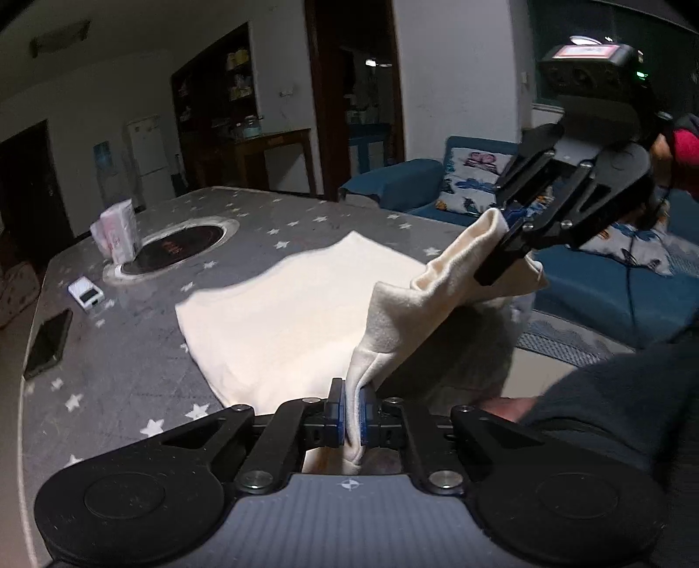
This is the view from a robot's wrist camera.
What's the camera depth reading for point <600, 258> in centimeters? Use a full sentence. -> Point <600, 258> has a depth from the camera of 106.4 cm.
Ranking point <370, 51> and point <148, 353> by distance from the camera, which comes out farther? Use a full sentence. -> Ranking point <370, 51> and point <148, 353> by depth, the farther comes out as point <370, 51>.
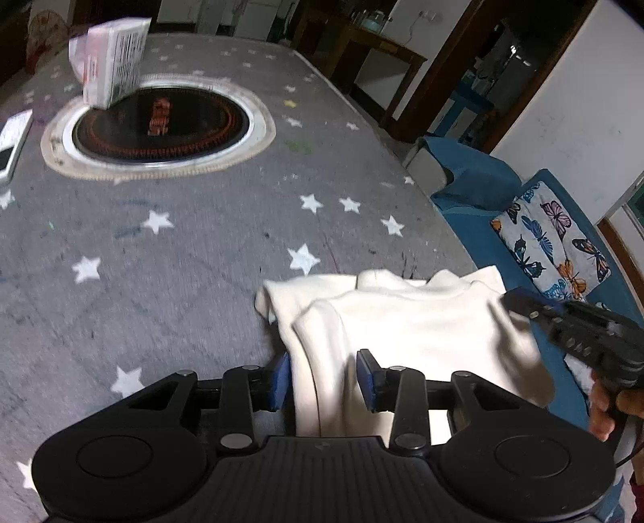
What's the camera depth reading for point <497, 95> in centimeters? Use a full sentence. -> Point <497, 95> has a depth from the camera of 263.5 cm.
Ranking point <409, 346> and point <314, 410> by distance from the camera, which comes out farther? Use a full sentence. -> Ranking point <409, 346> and point <314, 410> by depth, the farther comes out as point <409, 346>.
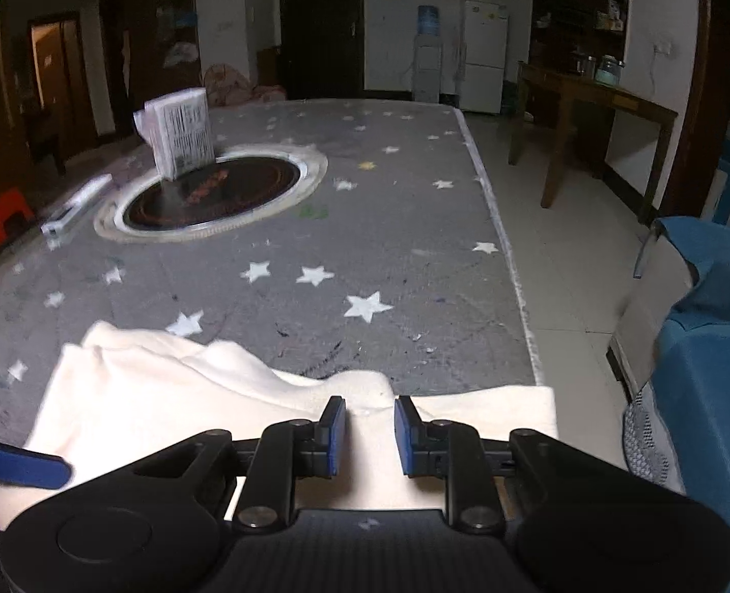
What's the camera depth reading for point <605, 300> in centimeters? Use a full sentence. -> Point <605, 300> has a depth from the camera of 130.3 cm.
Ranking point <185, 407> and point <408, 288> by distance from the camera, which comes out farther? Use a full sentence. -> Ranking point <185, 407> and point <408, 288> by depth, the farther comes out as point <408, 288>.
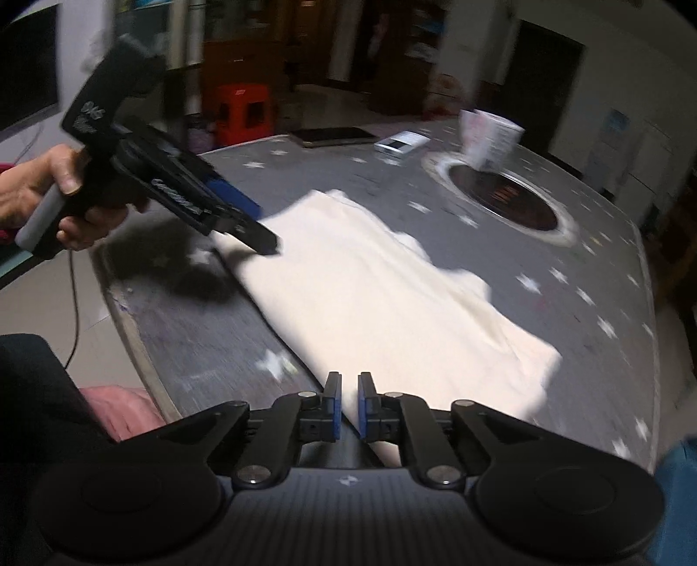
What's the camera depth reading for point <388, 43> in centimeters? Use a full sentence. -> Point <388, 43> has a depth from the camera of 285.7 cm.
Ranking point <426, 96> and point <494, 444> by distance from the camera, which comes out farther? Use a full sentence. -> Ranking point <426, 96> and point <494, 444> by depth, the farther comes out as point <426, 96>.
